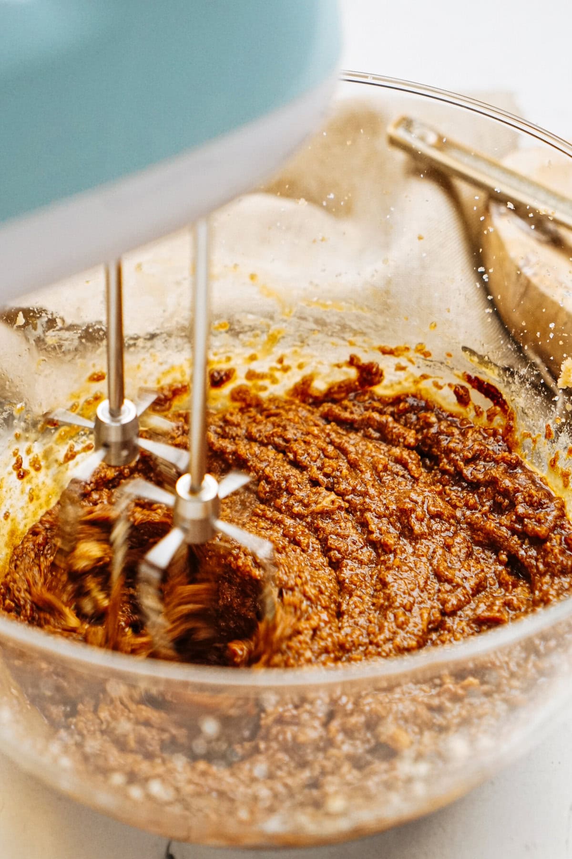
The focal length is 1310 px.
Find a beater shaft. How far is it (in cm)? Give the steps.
Pixel: (199, 360)
Edge pixels: (196, 491), (201, 218)
Apparent span = √((201 − 196)² + (491 − 218)²) = 273 px
Actual span ≈ 8.5 cm
Depth = focal length × actual span ÷ apparent span = 1310 × 8.5 ÷ 273 = 40.8 cm
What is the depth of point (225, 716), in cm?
38.2
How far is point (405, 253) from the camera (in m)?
0.611
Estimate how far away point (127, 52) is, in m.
0.314
